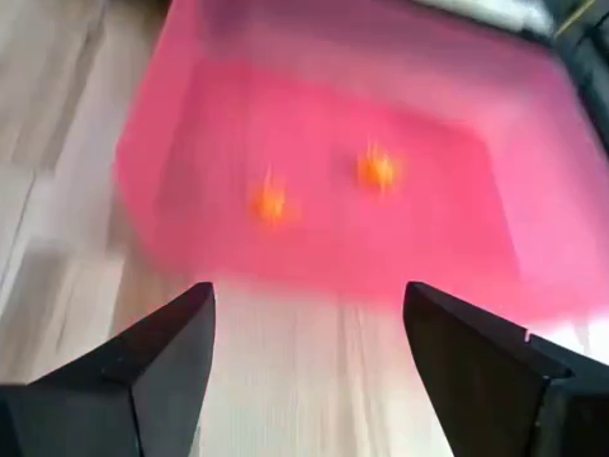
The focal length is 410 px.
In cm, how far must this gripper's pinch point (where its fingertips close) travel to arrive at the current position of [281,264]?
11.1

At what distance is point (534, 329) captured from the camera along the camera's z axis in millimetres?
258

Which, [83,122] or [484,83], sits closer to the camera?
[83,122]

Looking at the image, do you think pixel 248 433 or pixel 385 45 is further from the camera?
pixel 385 45

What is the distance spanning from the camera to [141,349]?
66mm

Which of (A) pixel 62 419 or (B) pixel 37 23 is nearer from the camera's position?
(A) pixel 62 419

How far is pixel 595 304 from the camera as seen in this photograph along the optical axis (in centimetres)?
21.5

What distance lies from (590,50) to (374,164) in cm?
309.0

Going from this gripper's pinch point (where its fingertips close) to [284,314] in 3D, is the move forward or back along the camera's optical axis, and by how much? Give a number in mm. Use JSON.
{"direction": "forward", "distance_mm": 98}

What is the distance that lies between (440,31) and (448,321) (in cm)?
26.7

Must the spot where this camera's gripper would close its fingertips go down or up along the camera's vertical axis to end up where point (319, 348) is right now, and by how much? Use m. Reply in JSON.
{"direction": "down", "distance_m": 0.041}

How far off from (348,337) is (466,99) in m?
0.217

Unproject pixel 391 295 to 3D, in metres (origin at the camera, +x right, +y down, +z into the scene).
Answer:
(0.048, 0.037, 0.234)

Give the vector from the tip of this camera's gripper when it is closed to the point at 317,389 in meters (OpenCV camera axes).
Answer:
(0.003, 0.057, 0.085)

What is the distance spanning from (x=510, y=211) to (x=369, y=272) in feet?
0.410

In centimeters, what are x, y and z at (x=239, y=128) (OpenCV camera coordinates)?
(-4.2, -6.4, 26.0)

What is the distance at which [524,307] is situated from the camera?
0.257 meters

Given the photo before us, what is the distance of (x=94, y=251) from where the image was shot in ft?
0.623

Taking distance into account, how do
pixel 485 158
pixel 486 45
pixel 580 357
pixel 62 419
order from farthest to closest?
pixel 485 158
pixel 486 45
pixel 580 357
pixel 62 419

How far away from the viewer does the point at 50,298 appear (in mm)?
173

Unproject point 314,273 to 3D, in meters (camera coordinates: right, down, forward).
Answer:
(0.005, 0.024, 0.224)

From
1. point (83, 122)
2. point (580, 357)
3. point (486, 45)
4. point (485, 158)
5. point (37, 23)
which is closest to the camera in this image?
point (580, 357)

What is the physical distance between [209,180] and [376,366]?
0.439 ft

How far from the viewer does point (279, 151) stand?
0.858ft

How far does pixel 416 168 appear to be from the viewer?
295mm

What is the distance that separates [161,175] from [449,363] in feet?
0.606

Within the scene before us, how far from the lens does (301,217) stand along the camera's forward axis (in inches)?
9.46
